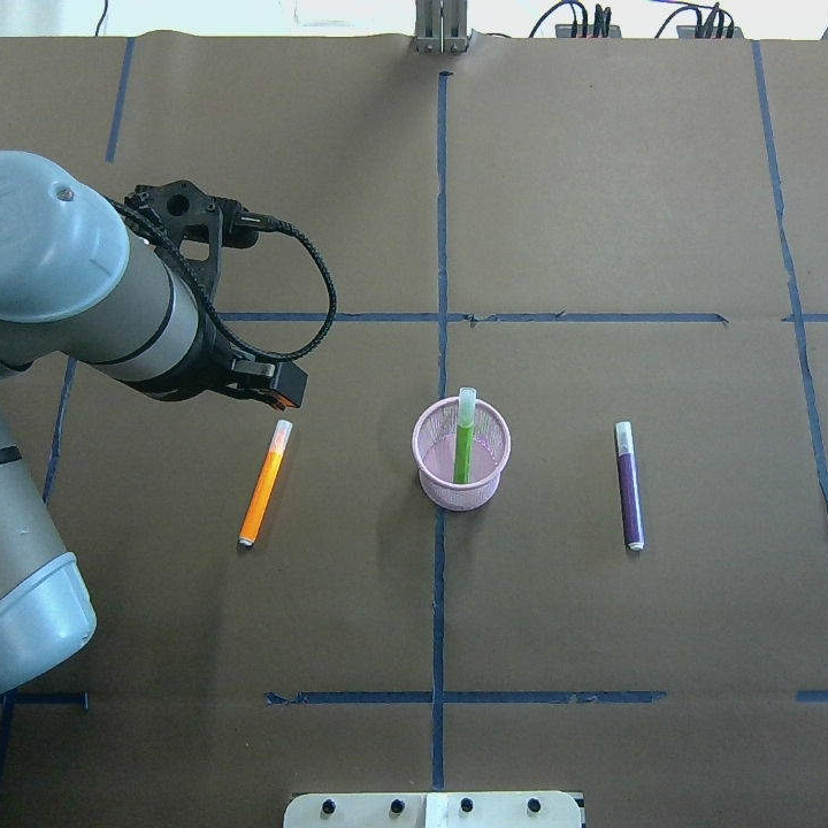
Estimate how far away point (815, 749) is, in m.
0.743
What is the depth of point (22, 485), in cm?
41.1
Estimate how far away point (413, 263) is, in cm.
92.4
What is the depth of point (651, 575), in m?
0.796
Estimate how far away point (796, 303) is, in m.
0.906
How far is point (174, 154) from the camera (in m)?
0.969
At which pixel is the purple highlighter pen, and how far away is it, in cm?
(625, 431), 85.2 cm
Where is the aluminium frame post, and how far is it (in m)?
(441, 27), 0.992 m
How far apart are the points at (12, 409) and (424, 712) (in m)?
0.536
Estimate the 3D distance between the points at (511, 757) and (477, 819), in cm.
6.1
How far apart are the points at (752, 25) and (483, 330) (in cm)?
70.3
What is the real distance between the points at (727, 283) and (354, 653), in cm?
57.4
